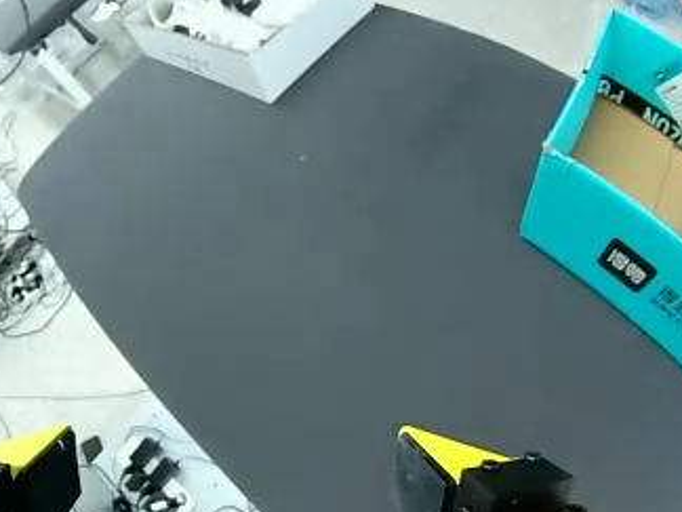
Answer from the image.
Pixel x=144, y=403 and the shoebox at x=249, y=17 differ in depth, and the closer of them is the shoebox at x=249, y=17.
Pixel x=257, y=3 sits 67 cm from the camera.
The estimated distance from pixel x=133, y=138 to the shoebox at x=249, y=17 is 29 cm.
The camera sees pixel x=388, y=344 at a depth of 47 cm.
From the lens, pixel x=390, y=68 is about 64 cm away.
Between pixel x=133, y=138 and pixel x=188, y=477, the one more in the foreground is pixel x=133, y=138.
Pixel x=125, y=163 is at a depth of 66 cm.
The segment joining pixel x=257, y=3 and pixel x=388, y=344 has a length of 59 cm.
